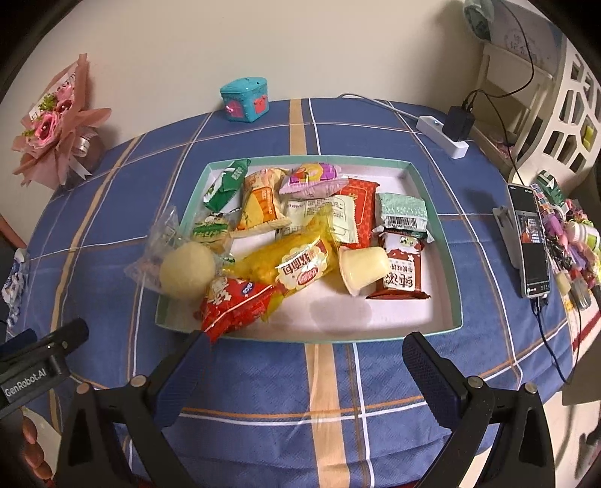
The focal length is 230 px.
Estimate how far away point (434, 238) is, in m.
0.230
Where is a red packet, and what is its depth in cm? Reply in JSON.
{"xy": [233, 306], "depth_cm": 16.1}
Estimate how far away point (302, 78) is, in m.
0.405
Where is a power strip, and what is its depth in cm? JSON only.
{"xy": [443, 137], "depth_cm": 33.2}
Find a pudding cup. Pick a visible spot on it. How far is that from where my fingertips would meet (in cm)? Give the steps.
Where the fingertips would meet: at (306, 328), depth ≈ 12.9 cm
Pudding cup: at (361, 268), depth ≈ 19.1 cm
Forward = object depth − fingertip depth = 19.1 − 12.9 = 6.2 cm
Right of the fingertips ≈ 4.7 cm
Down from the fingertips ≈ -3.3 cm
Total distance = √(forward² + right² + down²) = √(6.2² + 4.7² + (-3.3)²) = 8.5 cm
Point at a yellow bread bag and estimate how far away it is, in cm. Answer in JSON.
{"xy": [289, 263], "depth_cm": 18.1}
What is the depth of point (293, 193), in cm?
22.2
